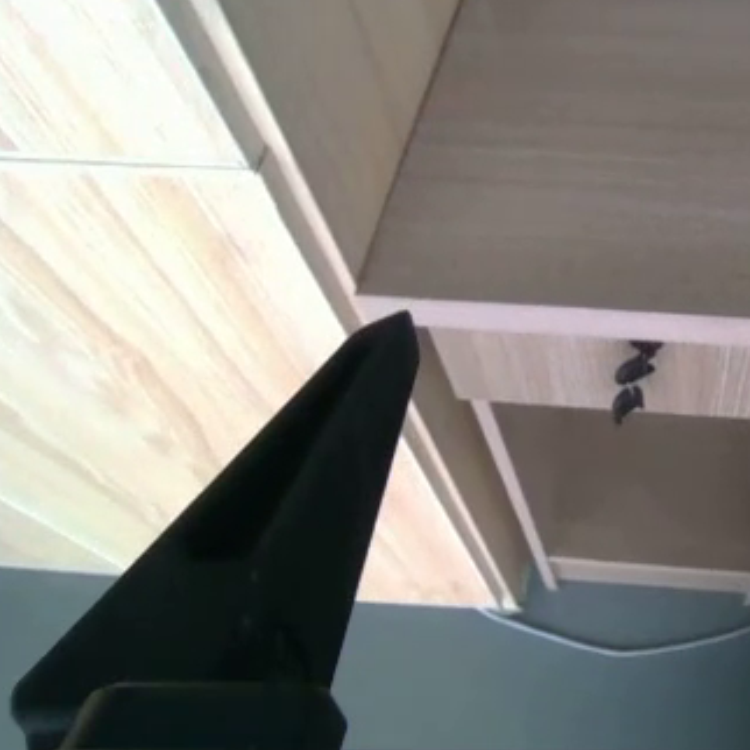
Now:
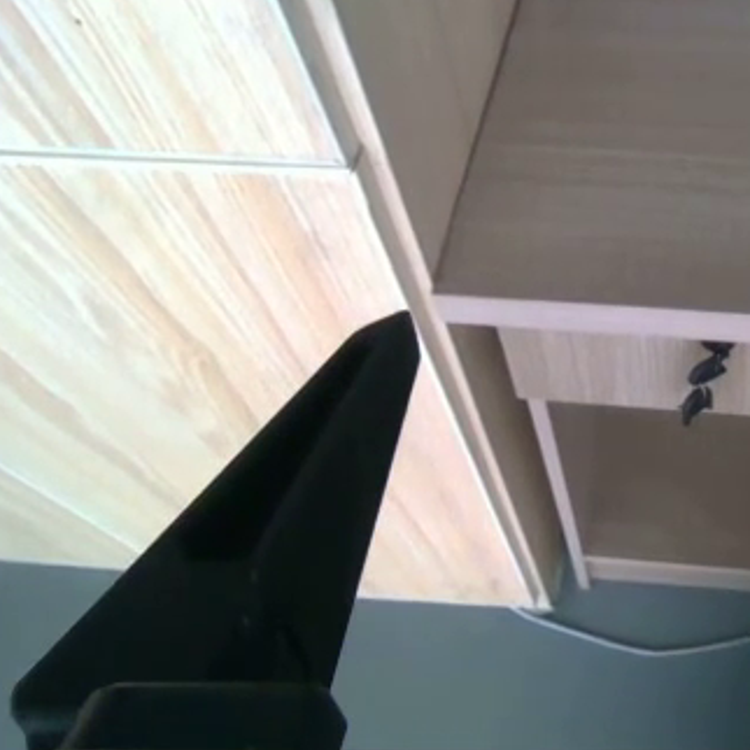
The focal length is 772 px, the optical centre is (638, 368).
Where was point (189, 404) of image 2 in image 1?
[129, 405]
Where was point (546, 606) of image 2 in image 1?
[512, 607]
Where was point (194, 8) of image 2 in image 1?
[76, 10]
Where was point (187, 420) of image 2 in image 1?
[129, 421]
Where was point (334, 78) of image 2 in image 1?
[230, 80]
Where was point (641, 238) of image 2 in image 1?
[567, 238]
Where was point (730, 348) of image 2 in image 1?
[658, 347]
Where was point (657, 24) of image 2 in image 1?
[598, 25]
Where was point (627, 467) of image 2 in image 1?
[593, 467]
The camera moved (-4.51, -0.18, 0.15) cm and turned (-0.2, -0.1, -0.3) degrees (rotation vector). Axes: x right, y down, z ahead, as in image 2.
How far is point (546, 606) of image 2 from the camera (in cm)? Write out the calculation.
Match in image 1: (512, 607)
Lens distortion: small
With the camera's turn undone = (512, 607) rotated by (0.2, 0.1, 0.3) degrees = (512, 603)
Shift in x = 512 - 546 = -34 px
Pixels from centre = 512 - 638 = -126 px
Depth = (focal length * move right - pixels from centre * move ahead) / shift = (772 * (-4.51) - (-126) * 0.15) / (-34) = (-3481.72 - (-18.9)) / (-34) = -3462.82 / (-34) = 101.8 cm
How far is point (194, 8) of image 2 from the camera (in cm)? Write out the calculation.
Match in image 1: (76, 10)
Lens distortion: too large to triangulate
Estimated depth ~ 29.2 cm
